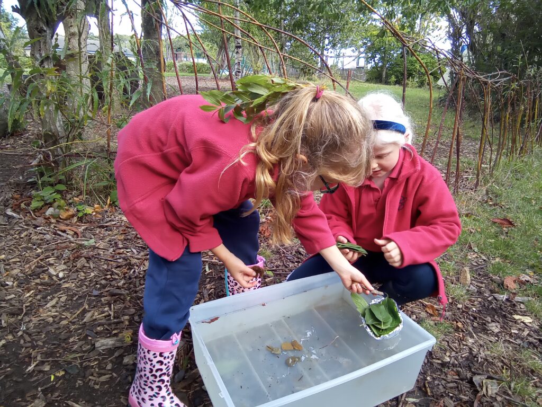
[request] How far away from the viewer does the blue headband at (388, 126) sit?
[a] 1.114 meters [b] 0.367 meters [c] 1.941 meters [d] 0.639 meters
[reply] a
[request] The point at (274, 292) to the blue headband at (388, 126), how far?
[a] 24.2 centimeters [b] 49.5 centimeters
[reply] b
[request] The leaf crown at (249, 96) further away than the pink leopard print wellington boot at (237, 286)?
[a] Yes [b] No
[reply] b
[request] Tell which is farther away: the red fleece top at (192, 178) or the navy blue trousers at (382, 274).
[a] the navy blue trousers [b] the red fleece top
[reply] a
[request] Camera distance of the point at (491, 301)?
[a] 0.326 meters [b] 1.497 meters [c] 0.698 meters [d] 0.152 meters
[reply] b
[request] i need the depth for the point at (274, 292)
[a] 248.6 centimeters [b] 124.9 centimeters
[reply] b
